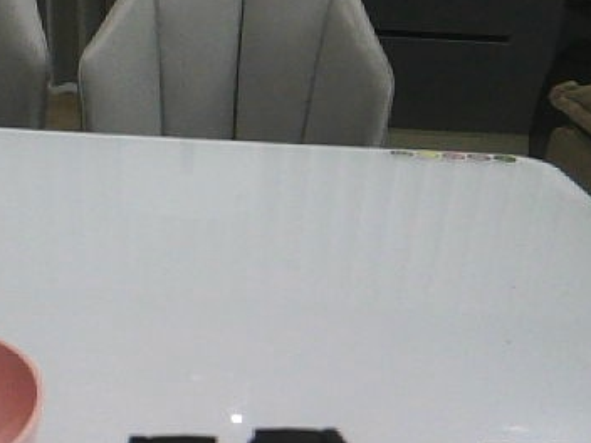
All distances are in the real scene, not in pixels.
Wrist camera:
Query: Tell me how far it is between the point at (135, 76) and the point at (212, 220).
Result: 62.4 centimeters
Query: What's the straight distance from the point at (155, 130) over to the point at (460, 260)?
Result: 74.1 centimeters
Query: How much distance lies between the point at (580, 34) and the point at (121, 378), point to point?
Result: 190.3 centimeters
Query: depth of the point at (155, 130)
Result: 129.8 centimeters
